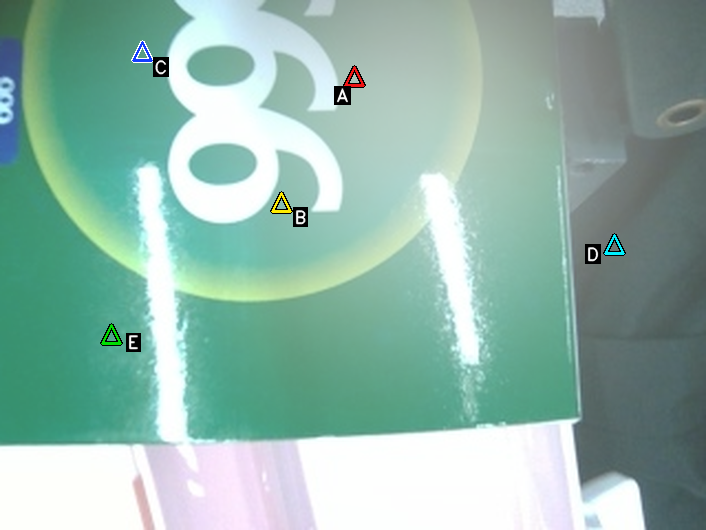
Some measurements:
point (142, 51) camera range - 64 mm
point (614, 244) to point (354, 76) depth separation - 232 mm
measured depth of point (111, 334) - 60 mm
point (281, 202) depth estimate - 63 mm
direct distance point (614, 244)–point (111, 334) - 303 mm
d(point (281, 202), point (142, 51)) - 29 mm
